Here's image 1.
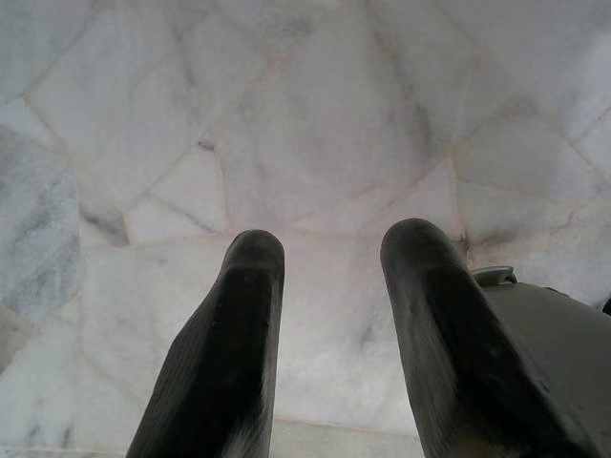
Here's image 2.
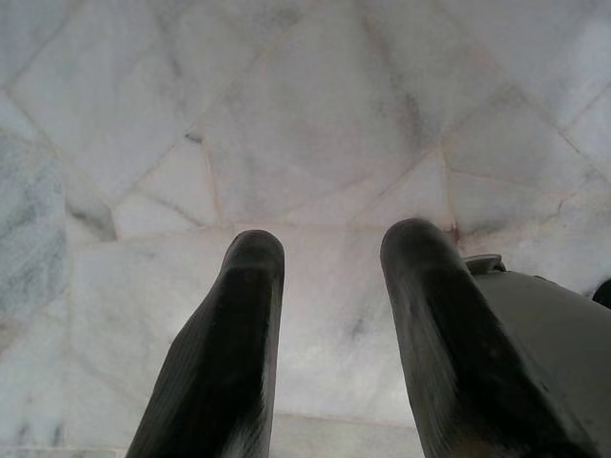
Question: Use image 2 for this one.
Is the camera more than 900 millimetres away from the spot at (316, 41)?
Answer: No

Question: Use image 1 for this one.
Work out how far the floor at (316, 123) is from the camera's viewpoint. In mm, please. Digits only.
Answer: 651

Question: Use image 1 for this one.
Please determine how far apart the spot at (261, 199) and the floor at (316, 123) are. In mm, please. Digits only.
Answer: 158

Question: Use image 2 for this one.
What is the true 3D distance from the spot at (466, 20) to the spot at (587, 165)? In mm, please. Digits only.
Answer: 295

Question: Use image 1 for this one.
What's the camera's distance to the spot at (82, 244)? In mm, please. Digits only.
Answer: 713

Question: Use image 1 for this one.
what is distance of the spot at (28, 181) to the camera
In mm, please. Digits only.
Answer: 727

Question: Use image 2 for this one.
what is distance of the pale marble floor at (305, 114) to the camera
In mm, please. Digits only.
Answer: 641

